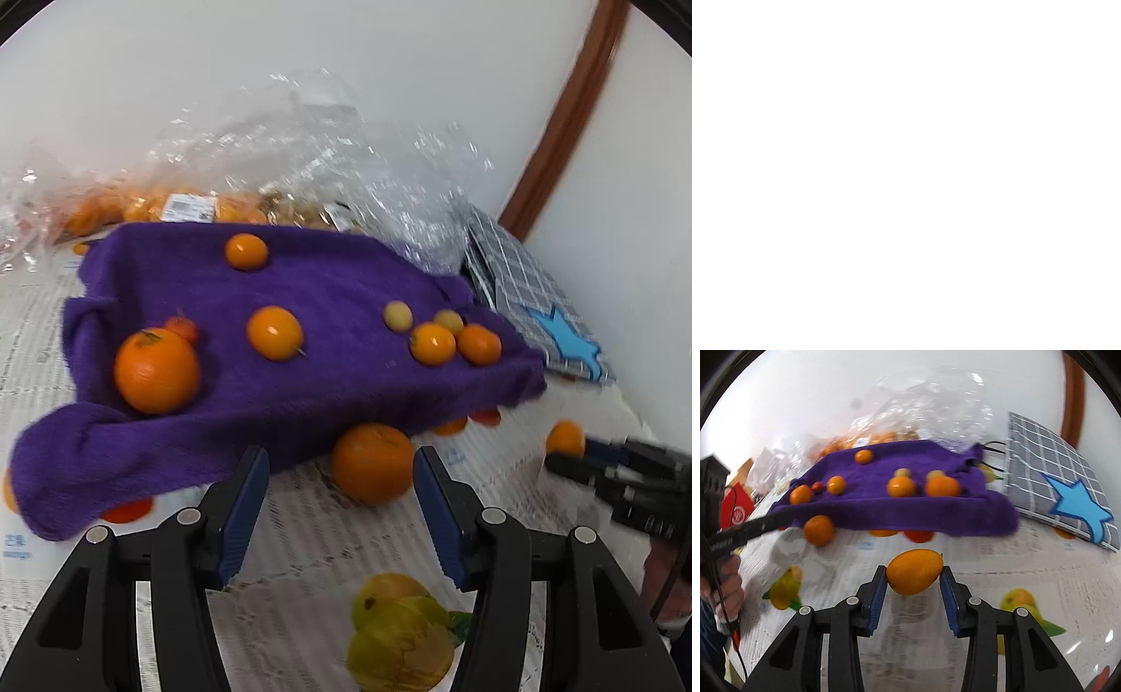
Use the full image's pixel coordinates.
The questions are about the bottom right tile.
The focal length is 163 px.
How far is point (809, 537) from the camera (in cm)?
16.6
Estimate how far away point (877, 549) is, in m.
0.17
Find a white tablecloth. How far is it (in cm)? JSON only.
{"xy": [989, 560], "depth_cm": 14.3}
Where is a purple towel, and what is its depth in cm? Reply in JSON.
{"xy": [883, 505], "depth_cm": 16.8}
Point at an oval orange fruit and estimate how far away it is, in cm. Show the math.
Position in the image: (914, 572)
Edge pixels: (911, 549), (919, 593)
Size in pixels = sqrt((919 - 911)^2 + (593 - 549)^2) = 45 px
True size: about 3.1 cm
Distance = focal length * true size / size in pixels = 163 * 3.1 / 45 = 11.2 cm
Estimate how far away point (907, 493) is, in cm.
19.9
